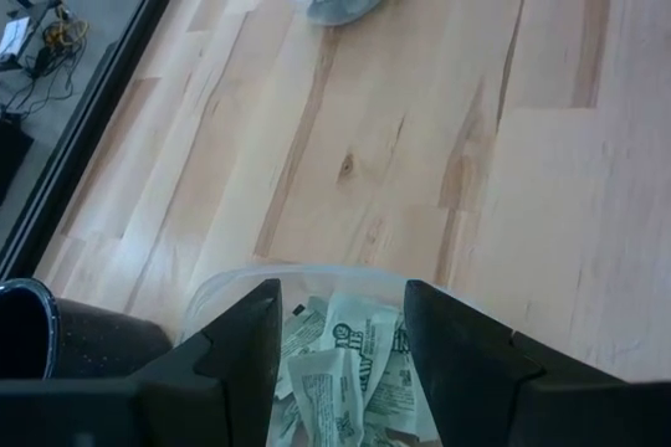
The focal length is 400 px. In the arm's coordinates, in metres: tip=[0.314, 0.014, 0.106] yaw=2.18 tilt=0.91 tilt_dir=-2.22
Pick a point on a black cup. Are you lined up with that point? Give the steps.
Black cup: pixel (29, 335)
Going straight down, the gripper lands at: (411, 363)
Gap right in the picture ≈ -0.210 m
Gap up in the picture ≈ 0.022 m
Picture right, in the arm's axes = (cos(yaw), sin(yaw)) = (cos(2.18), sin(2.18)) = (-0.572, 0.820)
Picture up, in the arm's axes = (-sin(yaw), cos(yaw)) = (-0.820, -0.572)
Move = gap right · picture right + gap up · picture up = -0.210 · (-0.572, 0.820) + 0.022 · (-0.820, -0.572) = (0.102, -0.185) m
New position = tip + move = (0.314, 0.014) + (0.102, -0.185) = (0.416, -0.171) m
Length of the move = √(0.102² + (-0.185)²) = 0.211 m
Lined up (within 0.02 m)? 0.211 ≥ 0.02, so no
